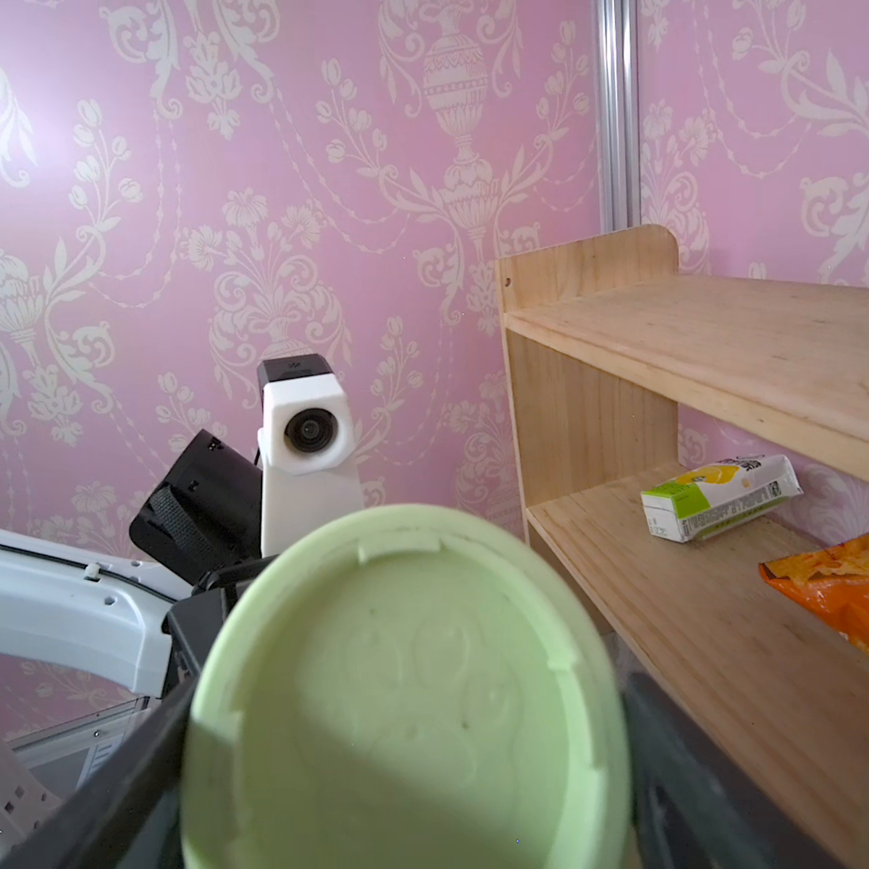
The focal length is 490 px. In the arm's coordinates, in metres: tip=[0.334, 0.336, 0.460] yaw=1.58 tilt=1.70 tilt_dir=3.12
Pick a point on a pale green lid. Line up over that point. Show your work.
Pale green lid: pixel (473, 780)
Going straight down, the gripper lands at: (411, 704)
Offset right in the picture ≈ 0.011 m
Offset up in the picture ≈ -0.015 m
Picture right, in the arm's axes = (cos(yaw), sin(yaw)) = (cos(1.58), sin(1.58)) = (-0.009, 1.000)
Picture up, in the arm's axes = (-sin(yaw), cos(yaw)) = (-1.000, -0.009)
Move = offset right * picture right + offset up * picture up = 0.011 * (-0.009, 1.000) + (-0.015) * (-1.000, -0.009) = (0.015, 0.011) m
New position = tip + move = (0.334, 0.336) + (0.015, 0.011) = (0.349, 0.347) m
Distance to move = sqrt(0.015^2 + 0.011^2) = 0.019 m
Lined up to begin with (within 0.02 m)? 0.019 < 0.02, so yes
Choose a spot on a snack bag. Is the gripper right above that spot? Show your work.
Snack bag: pixel (844, 584)
Going straight down, the gripper lands at: (411, 704)
Offset right in the picture ≈ 0.278 m
Offset up in the picture ≈ 0.213 m
Picture right, in the arm's axes = (cos(yaw), sin(yaw)) = (cos(1.58), sin(1.58)) = (-0.009, 1.000)
Picture up, in the arm's axes = (-sin(yaw), cos(yaw)) = (-1.000, -0.009)
Move = offset right * picture right + offset up * picture up = 0.278 * (-0.009, 1.000) + 0.213 * (-1.000, -0.009) = (-0.216, 0.276) m
New position = tip + move = (0.334, 0.336) + (-0.216, 0.276) = (0.118, 0.612) m
Distance to move = sqrt((-0.216)^2 + 0.276^2) = 0.350 m
Lined up (within 0.02 m)? 0.350 >= 0.02, so no
